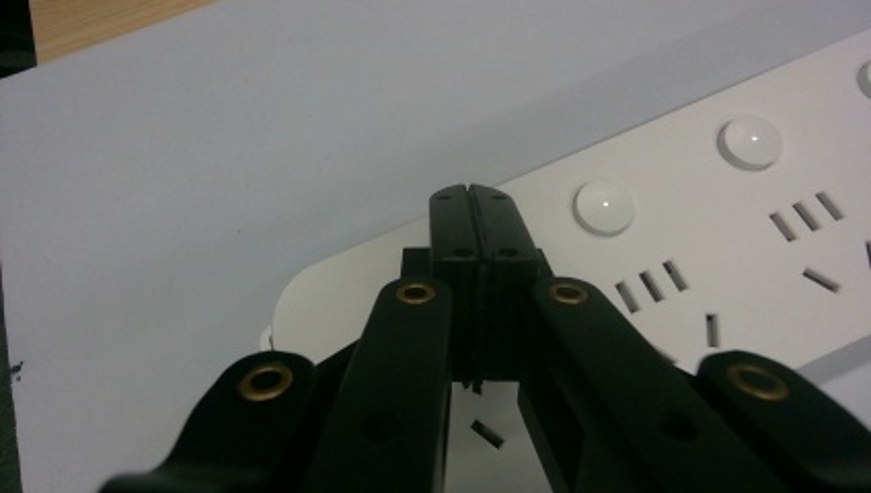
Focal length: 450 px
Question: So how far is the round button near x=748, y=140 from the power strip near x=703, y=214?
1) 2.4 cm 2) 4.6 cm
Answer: 1

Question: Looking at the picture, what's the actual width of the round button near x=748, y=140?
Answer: 1.6 cm

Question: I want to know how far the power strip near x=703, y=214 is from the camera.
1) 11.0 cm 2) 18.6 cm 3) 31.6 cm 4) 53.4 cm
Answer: 1

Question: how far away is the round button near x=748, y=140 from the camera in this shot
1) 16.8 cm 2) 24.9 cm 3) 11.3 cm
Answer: 3

